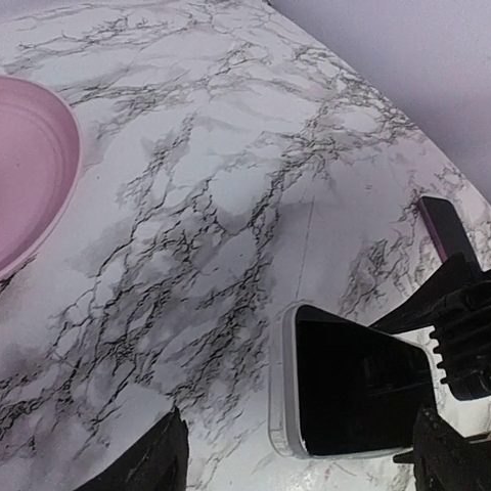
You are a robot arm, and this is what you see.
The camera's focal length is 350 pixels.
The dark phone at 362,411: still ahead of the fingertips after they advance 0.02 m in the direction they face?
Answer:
yep
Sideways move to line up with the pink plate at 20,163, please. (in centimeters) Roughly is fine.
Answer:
Roughly 20 cm left.
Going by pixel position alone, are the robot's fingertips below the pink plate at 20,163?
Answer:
Yep.
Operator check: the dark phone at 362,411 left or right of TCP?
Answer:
Confirmed: right.
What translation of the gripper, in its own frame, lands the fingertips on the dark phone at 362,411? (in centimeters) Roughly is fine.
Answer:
It's 3 cm right, 4 cm down and 4 cm forward.
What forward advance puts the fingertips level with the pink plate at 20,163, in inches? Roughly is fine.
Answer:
I'd say 5 in.
